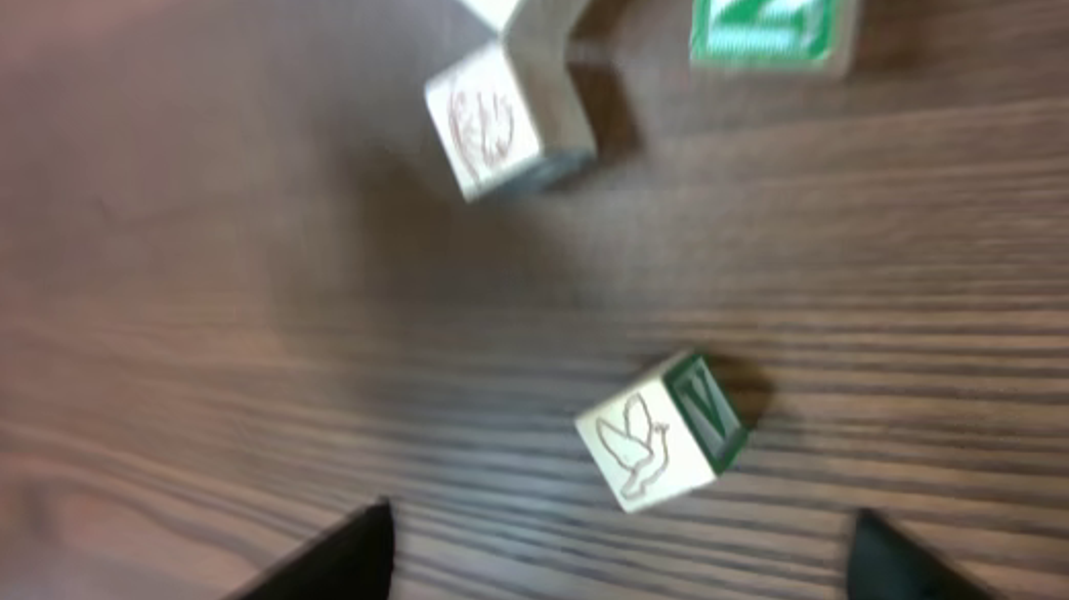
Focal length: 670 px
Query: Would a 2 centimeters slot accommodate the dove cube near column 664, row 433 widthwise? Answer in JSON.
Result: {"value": false}
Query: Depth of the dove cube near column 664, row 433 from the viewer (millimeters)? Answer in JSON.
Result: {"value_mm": 165}
